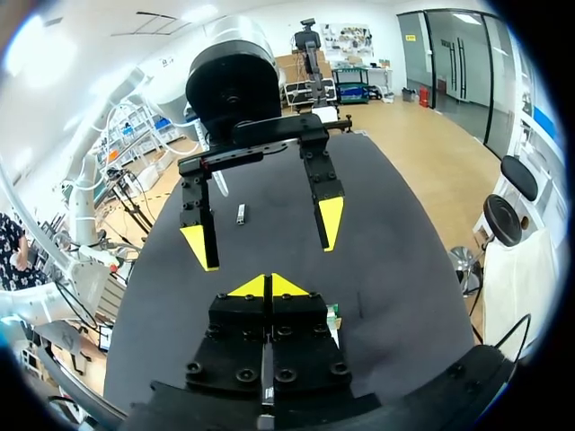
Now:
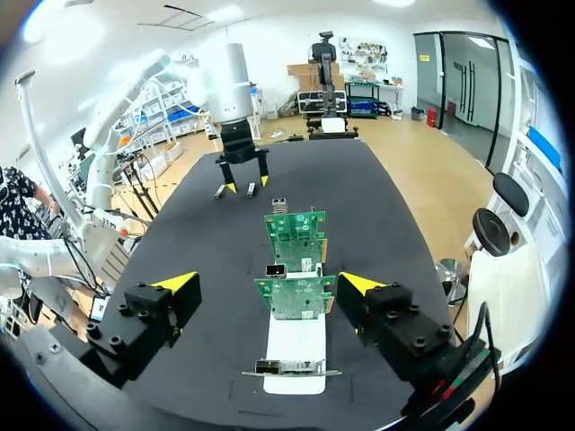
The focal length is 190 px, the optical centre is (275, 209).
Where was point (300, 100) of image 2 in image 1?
[288, 92]
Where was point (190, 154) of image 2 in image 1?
hidden
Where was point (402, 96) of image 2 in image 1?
[391, 78]
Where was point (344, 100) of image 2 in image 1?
[333, 87]
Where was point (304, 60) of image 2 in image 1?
[287, 51]
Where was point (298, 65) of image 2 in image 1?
[282, 57]
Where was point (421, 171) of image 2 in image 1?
[421, 155]
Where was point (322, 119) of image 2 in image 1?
[313, 110]
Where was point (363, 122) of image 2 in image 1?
[355, 108]
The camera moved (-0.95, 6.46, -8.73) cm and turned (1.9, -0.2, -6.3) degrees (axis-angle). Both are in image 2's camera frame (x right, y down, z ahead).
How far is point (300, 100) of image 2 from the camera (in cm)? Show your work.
Match in image 1: (288, 92)
Lens distortion: too large to triangulate
Depth ~ 269.9 cm
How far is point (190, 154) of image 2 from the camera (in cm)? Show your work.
Match in image 1: hidden, so can't triangulate
Depth ~ 299.9 cm
